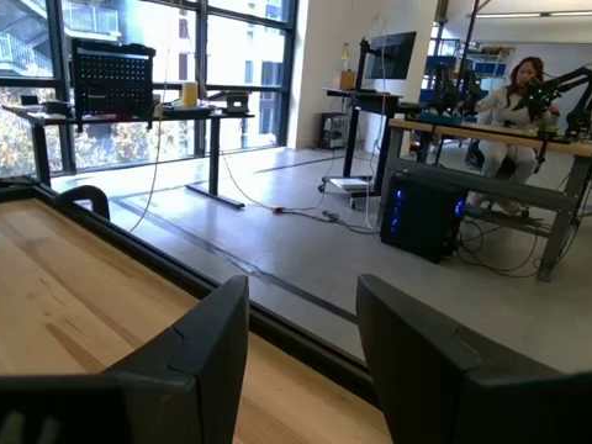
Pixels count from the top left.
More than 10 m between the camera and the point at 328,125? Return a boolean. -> false
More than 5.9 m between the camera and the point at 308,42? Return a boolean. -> false
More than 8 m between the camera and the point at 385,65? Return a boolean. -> false
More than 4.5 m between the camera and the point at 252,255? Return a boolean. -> false
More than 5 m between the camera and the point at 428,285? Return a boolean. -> false
